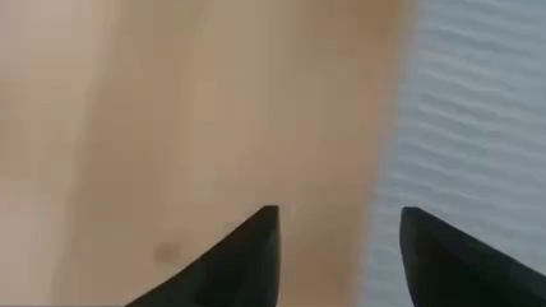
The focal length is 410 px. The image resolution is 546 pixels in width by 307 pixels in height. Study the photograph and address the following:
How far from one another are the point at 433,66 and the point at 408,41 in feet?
0.050

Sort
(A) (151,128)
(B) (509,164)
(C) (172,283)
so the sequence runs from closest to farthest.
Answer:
(C) (172,283) < (B) (509,164) < (A) (151,128)

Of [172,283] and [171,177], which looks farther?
[171,177]

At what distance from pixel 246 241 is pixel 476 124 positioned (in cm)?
12.1

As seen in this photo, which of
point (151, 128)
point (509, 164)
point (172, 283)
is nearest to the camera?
point (172, 283)

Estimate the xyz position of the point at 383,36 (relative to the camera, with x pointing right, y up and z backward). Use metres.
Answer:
(0.048, 0.050, -0.177)

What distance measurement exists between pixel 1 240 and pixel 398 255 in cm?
17.5

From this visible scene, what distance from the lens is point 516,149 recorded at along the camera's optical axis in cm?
15.9

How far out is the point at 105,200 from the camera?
185 millimetres

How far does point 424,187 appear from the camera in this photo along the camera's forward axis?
6.40 inches

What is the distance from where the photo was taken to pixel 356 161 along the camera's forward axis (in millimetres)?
169

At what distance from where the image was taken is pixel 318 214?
168mm

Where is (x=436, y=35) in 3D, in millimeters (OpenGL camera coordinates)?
(70, 50, -173)

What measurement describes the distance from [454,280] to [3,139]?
206mm

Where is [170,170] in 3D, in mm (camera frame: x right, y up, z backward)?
(-44, -7, -183)

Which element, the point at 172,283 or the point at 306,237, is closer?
the point at 172,283

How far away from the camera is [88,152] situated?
19.1 centimetres

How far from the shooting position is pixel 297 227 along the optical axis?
169 millimetres

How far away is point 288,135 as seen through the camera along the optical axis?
176mm

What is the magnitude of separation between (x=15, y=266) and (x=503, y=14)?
9.37 inches

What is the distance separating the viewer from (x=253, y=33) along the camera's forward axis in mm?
187

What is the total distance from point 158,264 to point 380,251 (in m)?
0.093

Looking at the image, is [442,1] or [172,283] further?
[442,1]
